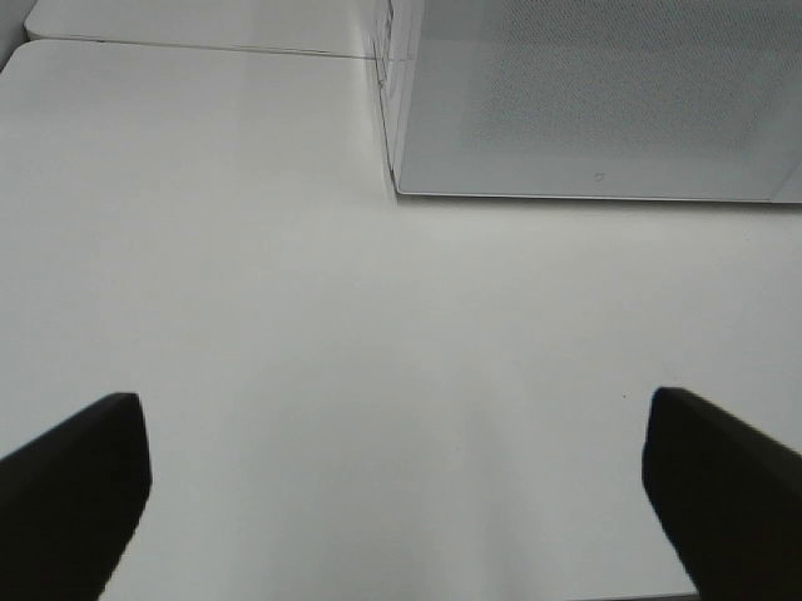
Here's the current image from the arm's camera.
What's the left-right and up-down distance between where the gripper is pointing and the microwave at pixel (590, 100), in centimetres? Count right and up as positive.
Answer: 14.7, 2.9
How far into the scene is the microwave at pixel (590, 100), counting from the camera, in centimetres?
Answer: 45.9
